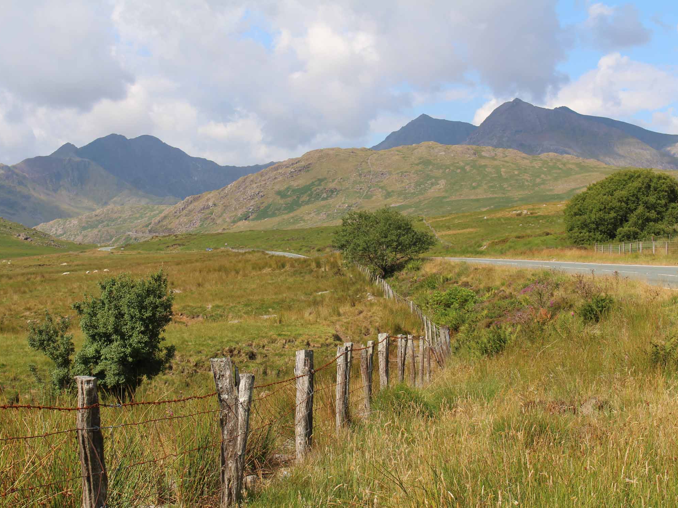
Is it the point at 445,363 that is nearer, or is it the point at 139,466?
the point at 139,466

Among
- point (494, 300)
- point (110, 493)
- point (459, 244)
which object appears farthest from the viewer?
point (459, 244)

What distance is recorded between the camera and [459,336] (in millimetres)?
13569

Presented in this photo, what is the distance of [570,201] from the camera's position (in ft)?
182

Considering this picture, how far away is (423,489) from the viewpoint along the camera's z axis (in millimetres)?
3331

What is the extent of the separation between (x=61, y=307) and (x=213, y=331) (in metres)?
11.6

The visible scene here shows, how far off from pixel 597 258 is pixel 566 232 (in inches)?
976

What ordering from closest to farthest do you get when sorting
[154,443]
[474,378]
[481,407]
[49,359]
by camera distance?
1. [154,443]
2. [481,407]
3. [474,378]
4. [49,359]

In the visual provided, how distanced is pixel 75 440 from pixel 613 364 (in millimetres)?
7361

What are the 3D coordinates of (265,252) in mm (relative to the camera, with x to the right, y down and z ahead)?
(-11594, -275, 73622)

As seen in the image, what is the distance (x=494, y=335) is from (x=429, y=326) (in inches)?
146

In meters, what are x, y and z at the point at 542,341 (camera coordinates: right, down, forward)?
(4.47, 1.93, 10.38)

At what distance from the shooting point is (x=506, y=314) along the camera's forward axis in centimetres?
1572

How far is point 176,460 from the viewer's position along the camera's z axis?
411 cm

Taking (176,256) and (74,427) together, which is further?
(176,256)

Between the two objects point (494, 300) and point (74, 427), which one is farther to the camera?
point (494, 300)

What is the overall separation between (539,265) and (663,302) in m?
15.3

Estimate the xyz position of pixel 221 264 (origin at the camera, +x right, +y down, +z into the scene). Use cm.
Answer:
(-1079, 99, 4266)

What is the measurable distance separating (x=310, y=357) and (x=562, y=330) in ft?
26.9

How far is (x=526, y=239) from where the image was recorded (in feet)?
180

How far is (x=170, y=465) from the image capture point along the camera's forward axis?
4152mm

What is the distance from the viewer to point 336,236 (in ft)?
156

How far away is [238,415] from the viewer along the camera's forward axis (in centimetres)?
416
